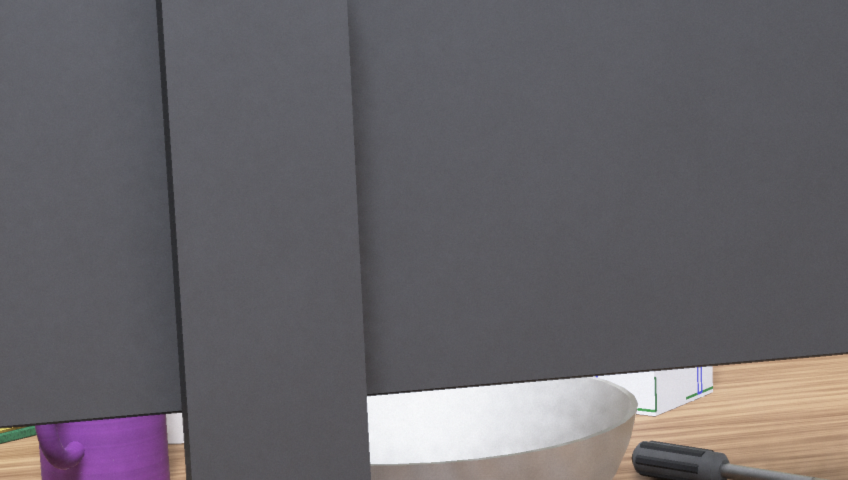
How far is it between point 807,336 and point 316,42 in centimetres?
19.7

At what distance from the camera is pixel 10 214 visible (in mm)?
647

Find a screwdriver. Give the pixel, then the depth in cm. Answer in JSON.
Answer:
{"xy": [697, 464], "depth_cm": 103.2}

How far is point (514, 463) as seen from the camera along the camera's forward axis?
84.9 centimetres

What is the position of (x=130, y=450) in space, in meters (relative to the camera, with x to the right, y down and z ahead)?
(-0.147, 0.105, 1.056)

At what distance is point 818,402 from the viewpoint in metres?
1.203

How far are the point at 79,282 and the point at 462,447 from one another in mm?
393

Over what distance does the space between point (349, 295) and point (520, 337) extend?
0.069 metres

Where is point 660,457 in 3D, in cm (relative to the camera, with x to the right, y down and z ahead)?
(11.7, 10.8, 104.7)

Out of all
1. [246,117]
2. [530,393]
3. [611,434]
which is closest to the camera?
[246,117]

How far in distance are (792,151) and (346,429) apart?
6.87 inches

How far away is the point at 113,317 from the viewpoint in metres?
0.657

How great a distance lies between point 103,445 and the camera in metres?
1.051

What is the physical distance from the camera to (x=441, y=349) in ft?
2.228

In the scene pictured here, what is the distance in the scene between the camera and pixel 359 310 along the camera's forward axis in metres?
0.645

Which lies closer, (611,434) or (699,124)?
(699,124)

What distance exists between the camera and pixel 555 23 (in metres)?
0.672

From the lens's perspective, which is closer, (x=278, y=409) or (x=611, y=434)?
(x=278, y=409)
